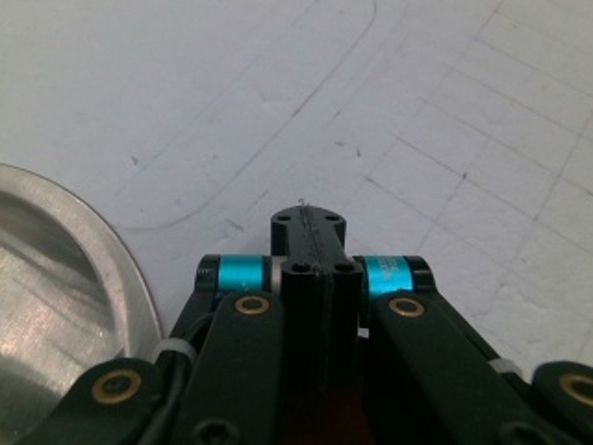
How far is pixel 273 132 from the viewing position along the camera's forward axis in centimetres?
13.0

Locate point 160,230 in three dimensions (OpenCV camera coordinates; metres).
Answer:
(-0.039, 0.002, 0.113)

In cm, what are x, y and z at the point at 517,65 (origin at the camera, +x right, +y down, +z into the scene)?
(8.0, -5.7, 15.2)

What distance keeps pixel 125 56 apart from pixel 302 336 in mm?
120

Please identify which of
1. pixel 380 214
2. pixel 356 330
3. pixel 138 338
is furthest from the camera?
pixel 380 214

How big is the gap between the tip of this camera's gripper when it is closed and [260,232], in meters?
0.012

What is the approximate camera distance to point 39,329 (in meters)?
0.094

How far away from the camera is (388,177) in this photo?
0.127 m

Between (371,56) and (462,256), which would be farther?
(371,56)

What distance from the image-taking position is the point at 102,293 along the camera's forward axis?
10.1 cm

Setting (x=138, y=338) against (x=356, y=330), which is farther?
(x=138, y=338)

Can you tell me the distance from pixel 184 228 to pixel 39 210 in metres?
0.041

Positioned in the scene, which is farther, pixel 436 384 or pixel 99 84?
pixel 99 84

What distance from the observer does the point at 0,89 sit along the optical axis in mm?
129

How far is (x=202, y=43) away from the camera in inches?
5.71

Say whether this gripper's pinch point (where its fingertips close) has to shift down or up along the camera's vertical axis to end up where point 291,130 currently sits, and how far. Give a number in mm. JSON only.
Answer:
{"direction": "up", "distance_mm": 37}

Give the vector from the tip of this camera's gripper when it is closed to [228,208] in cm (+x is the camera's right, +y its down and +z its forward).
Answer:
(-2.1, -1.2, 0.4)

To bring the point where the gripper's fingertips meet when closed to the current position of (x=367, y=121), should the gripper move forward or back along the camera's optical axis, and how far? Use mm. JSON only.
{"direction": "forward", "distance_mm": 22}

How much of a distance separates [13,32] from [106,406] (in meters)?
0.153

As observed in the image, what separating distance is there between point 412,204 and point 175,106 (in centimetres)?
8.3

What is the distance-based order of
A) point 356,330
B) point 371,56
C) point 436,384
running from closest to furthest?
point 436,384
point 356,330
point 371,56

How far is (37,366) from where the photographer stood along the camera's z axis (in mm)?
91

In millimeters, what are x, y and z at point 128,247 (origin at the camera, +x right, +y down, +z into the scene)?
(-47, 7, 110)

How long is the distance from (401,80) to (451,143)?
0.097 ft

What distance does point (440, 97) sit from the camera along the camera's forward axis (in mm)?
143

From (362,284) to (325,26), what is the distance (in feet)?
0.381

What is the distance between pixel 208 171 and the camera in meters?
0.122
